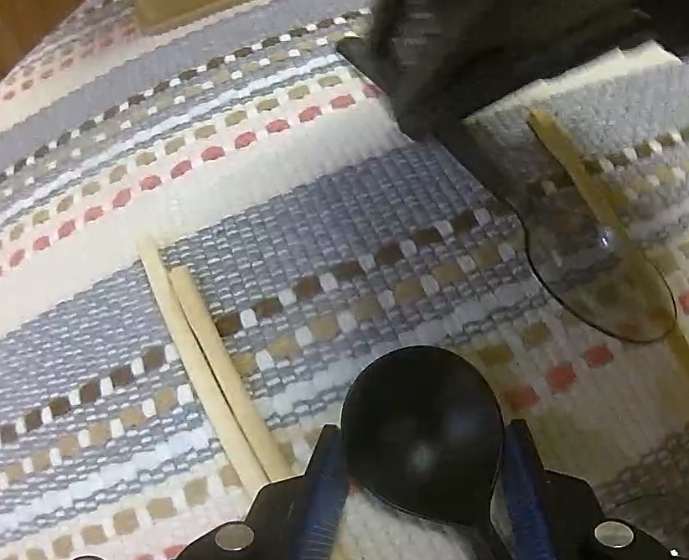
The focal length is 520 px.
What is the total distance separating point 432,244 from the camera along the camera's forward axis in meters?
0.153

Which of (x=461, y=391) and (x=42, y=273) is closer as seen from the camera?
(x=461, y=391)

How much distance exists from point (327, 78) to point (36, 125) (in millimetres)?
149

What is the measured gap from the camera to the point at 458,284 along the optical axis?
0.146m

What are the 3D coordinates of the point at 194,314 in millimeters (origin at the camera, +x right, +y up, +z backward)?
(-46, -10, -151)

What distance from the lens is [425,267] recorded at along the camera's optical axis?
0.491 feet

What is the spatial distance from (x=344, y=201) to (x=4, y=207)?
0.510 feet

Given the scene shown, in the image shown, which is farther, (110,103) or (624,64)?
(110,103)

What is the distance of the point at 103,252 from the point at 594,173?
0.567 ft

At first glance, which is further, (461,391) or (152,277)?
(152,277)

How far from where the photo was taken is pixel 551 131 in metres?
0.166

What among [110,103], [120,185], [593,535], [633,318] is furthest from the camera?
[110,103]

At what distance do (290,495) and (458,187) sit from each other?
110 millimetres

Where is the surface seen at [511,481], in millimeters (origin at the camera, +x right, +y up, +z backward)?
(35, -44, -101)

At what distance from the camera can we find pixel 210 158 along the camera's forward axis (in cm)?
18.3

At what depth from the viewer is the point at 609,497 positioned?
4.38 inches

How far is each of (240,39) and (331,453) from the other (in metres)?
0.190

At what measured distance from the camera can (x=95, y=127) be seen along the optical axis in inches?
8.06

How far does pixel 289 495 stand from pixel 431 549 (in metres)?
0.045

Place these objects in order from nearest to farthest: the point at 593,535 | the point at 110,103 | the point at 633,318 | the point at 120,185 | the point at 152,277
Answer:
the point at 593,535 → the point at 633,318 → the point at 152,277 → the point at 120,185 → the point at 110,103

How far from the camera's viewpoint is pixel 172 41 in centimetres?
22.8

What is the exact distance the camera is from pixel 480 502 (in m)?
0.108

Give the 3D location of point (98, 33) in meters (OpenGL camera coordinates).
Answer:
(-0.145, 0.140, -0.248)
